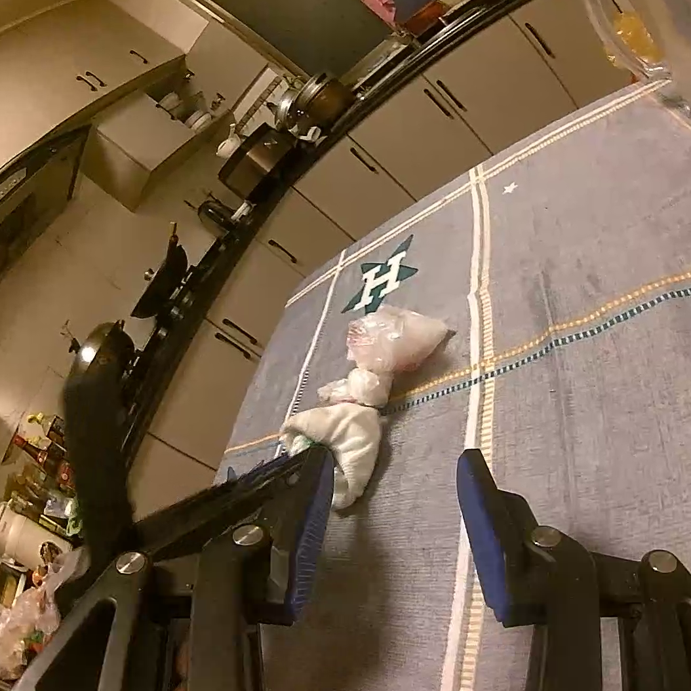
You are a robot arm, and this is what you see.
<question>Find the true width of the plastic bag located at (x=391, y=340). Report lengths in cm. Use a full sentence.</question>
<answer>The physical width of the plastic bag located at (x=391, y=340) comes out to 5.6 cm.</answer>
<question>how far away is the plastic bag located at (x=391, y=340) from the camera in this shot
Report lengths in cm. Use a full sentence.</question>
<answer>From where the picture was taken, the plastic bag located at (x=391, y=340) is about 25.2 cm away.</answer>
